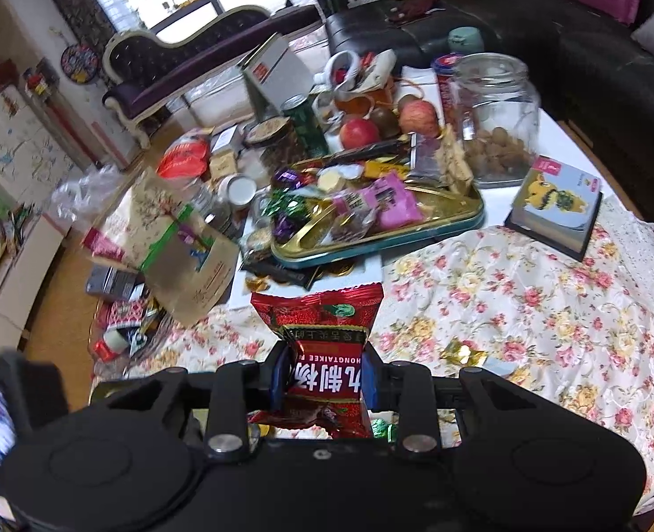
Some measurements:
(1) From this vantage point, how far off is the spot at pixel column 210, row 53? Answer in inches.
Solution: about 68 in
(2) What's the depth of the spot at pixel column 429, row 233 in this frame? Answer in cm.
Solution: about 41 cm
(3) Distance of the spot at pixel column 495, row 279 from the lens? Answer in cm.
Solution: about 36 cm
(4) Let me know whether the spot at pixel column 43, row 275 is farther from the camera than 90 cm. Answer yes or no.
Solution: yes
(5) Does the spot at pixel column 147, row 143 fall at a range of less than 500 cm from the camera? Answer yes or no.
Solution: yes
